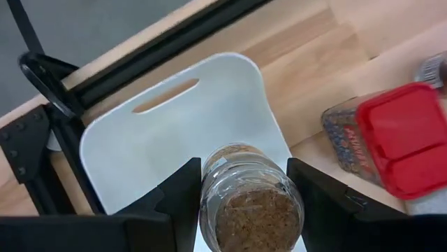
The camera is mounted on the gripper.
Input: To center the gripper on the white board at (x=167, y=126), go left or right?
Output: left
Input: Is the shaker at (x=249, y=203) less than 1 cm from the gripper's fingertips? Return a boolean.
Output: false
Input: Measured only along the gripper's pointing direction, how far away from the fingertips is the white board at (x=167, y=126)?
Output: About 122 mm.
